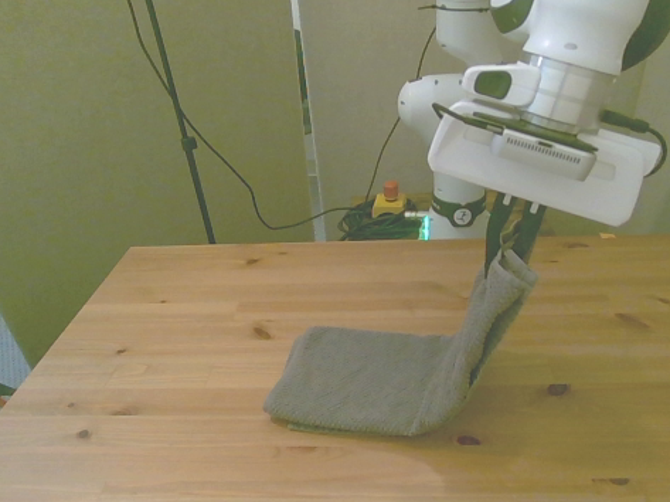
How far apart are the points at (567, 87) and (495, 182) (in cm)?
10.7
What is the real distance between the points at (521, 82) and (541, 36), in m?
0.040
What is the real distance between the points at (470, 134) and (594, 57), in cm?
12.2
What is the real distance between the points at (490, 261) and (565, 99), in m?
0.175
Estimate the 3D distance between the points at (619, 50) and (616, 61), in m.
0.009
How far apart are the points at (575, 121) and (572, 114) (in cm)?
0.7
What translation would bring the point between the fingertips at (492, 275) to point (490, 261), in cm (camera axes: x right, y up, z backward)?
-0.5, 1.4, 1.8
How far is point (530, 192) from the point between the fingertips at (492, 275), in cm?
10.3
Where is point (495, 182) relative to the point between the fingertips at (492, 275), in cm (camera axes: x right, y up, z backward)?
-0.9, 8.9, 5.8
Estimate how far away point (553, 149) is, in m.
0.513
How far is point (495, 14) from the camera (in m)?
0.532
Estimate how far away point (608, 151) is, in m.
0.498
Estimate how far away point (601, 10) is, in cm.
43.7
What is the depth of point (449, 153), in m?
0.536
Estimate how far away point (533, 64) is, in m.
0.475
